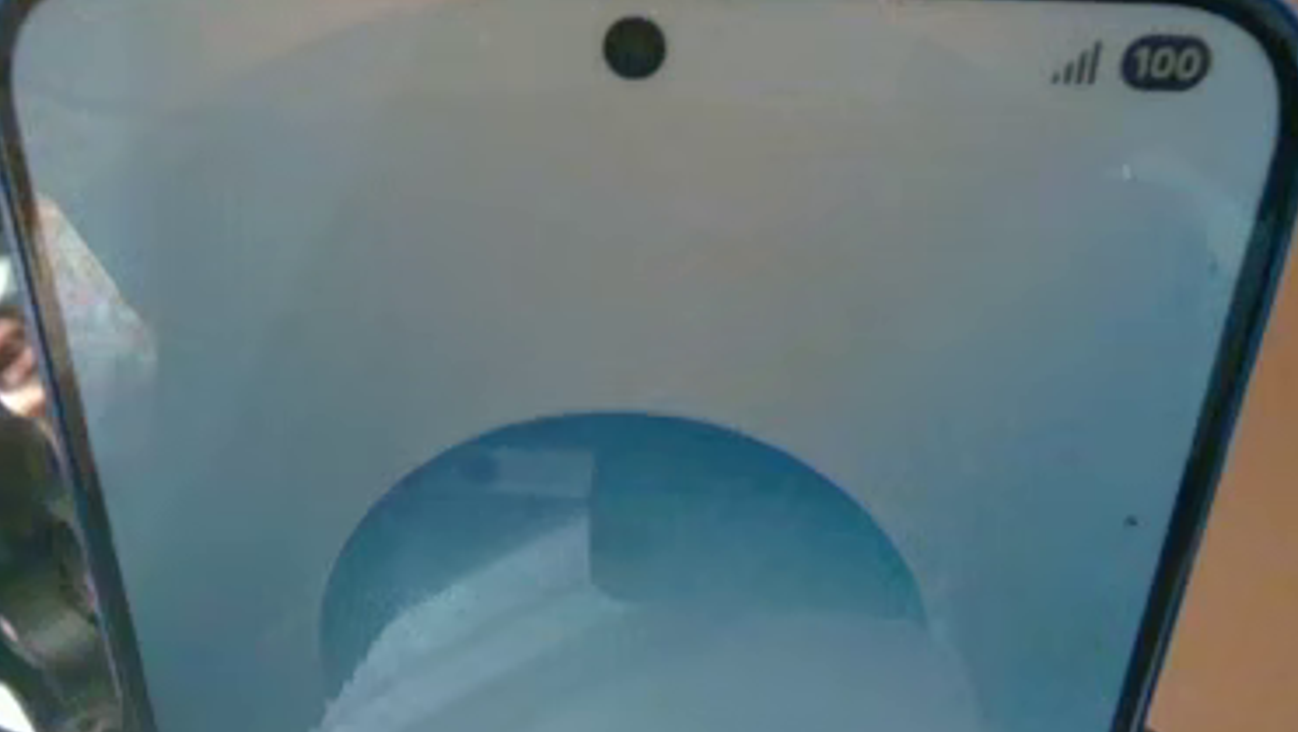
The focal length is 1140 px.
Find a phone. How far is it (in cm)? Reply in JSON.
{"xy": [652, 288], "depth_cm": 6.6}
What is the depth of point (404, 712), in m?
0.080
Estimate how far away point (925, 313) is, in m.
0.067
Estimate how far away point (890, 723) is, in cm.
7.9
